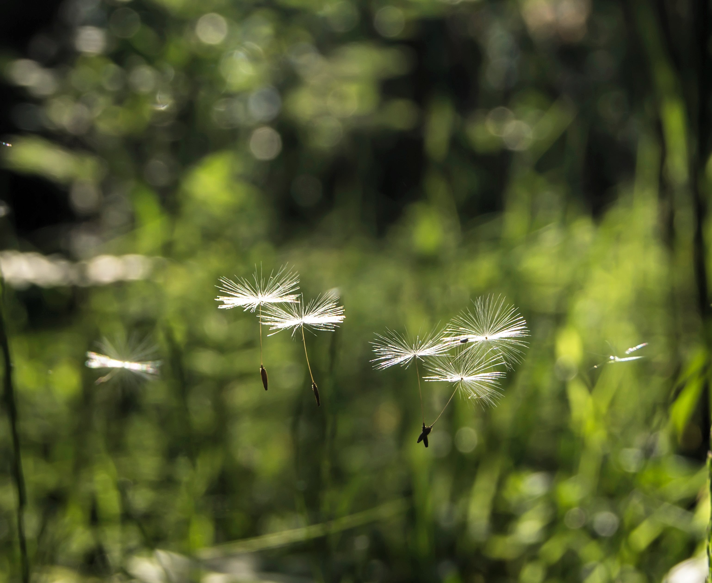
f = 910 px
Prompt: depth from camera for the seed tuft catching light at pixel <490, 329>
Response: 0.123 meters

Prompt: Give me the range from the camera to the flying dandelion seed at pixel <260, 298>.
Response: 0.117 meters

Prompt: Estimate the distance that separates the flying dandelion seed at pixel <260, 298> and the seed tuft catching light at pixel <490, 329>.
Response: 0.031 meters

